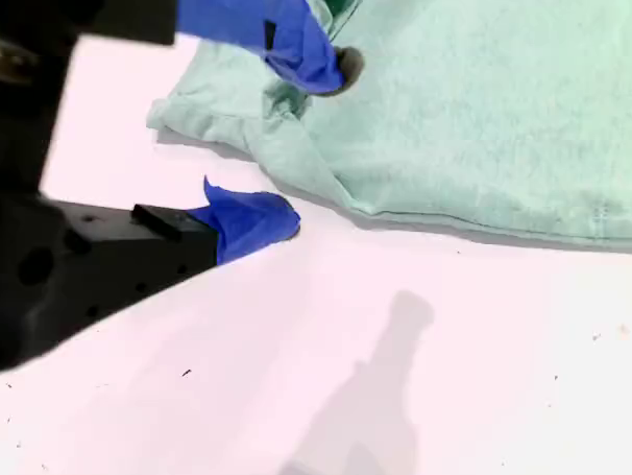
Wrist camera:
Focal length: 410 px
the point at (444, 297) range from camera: 14 cm.
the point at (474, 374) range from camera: 13 cm.
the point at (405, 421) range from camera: 13 cm.
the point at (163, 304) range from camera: 22 cm.
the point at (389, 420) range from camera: 13 cm.
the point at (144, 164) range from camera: 28 cm.
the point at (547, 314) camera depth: 13 cm.
